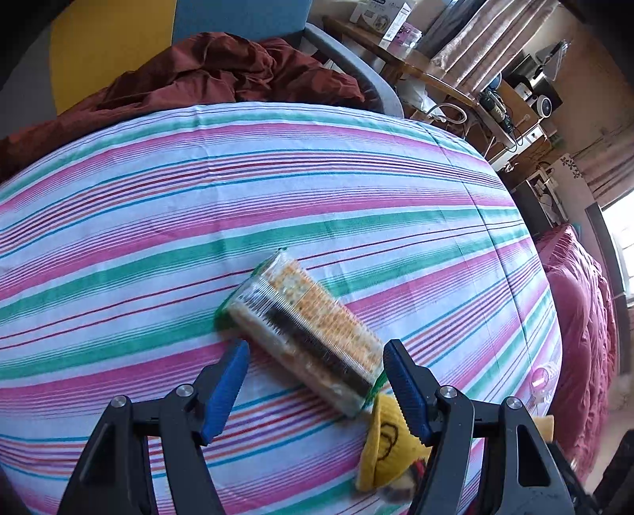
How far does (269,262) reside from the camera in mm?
140

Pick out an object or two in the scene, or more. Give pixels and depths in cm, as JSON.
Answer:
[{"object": "cracker packet", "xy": [305, 337], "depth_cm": 12.9}]

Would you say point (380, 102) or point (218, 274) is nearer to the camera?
point (218, 274)

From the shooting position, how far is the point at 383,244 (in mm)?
194

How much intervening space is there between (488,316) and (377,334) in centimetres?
15.6

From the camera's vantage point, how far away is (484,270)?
23.9cm

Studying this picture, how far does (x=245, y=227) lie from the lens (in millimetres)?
158

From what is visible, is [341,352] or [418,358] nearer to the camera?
[341,352]

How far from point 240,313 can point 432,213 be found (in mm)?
217

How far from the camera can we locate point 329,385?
0.410ft

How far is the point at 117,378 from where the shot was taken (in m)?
0.099

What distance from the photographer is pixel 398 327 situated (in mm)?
172

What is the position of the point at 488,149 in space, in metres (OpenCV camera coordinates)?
(1.223, -0.902, 1.210)

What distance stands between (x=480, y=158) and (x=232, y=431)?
57.5 centimetres

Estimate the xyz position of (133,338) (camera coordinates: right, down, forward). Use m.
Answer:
(-0.107, 0.037, 0.111)

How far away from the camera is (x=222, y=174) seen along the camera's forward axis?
165 millimetres

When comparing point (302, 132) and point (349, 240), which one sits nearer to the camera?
point (349, 240)

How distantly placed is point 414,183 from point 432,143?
137mm
